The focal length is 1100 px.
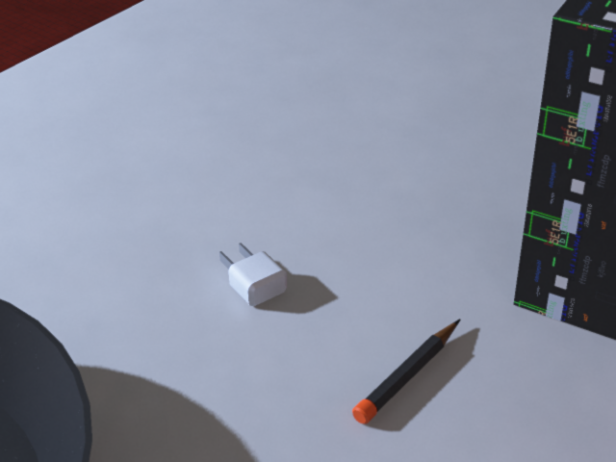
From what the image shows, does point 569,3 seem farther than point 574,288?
No

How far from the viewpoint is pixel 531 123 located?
726mm

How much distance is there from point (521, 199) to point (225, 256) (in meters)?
0.186

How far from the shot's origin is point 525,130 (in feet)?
2.362

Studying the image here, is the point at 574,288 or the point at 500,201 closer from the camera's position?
the point at 574,288

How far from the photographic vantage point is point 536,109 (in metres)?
0.740

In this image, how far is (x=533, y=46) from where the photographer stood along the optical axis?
2.648 feet

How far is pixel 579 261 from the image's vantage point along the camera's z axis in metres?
0.548

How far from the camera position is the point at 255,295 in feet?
1.910

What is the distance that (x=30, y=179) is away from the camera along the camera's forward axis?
68.5 centimetres

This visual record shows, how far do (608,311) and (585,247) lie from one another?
3.9 centimetres

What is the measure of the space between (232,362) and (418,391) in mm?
95

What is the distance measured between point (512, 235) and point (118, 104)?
0.289 meters

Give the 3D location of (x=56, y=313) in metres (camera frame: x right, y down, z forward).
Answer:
(-0.135, 0.044, 0.588)

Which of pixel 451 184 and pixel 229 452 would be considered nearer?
pixel 229 452

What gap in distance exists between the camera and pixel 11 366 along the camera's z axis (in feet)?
1.723

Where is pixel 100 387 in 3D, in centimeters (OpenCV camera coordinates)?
(-10.3, 7.8, 54.5)
